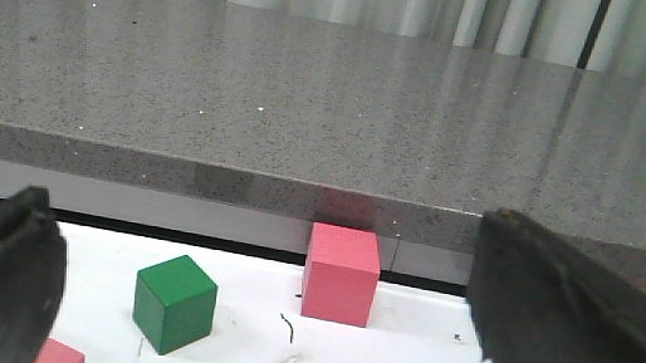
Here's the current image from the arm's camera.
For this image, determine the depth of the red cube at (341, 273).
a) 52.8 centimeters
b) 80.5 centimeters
a) 52.8 centimeters
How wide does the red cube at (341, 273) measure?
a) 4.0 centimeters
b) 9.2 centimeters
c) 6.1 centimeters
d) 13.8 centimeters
c) 6.1 centimeters
